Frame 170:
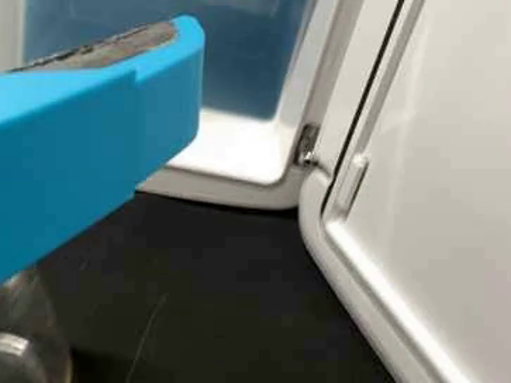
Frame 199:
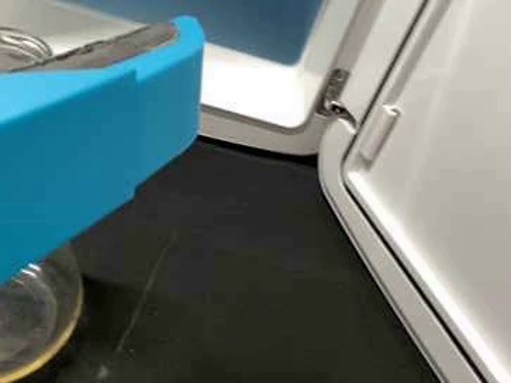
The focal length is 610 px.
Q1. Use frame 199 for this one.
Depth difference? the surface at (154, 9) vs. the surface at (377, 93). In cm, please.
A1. roughly 11.7 centimetres

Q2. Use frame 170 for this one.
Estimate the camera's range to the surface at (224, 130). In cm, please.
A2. roughly 46.2 centimetres

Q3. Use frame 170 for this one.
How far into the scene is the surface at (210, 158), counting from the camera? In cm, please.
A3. roughly 42.9 centimetres

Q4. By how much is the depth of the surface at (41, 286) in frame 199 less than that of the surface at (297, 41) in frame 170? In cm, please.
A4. 16.3 centimetres

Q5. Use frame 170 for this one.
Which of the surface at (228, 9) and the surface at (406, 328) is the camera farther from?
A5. the surface at (228, 9)

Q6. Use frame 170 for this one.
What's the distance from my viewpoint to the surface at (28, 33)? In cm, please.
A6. roughly 44.9 centimetres

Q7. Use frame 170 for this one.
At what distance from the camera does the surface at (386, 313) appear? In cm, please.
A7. roughly 35.1 centimetres

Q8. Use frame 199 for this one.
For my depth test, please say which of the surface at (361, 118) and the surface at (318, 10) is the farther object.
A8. the surface at (318, 10)

